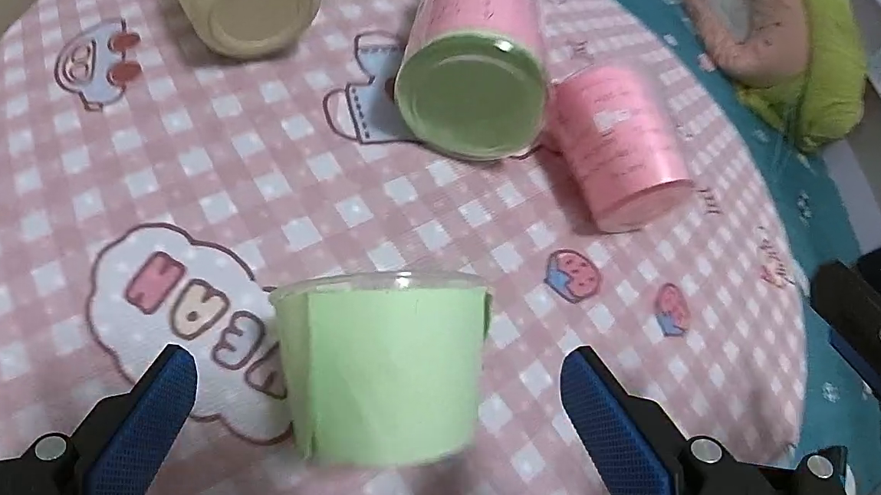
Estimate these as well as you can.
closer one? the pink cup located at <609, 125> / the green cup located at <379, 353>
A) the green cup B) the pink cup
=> A
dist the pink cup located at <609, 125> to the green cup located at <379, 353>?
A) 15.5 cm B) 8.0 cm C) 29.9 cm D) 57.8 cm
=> A
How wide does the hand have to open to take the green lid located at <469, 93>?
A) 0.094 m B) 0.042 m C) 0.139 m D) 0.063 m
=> D
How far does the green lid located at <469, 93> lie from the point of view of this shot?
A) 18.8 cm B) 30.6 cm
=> A
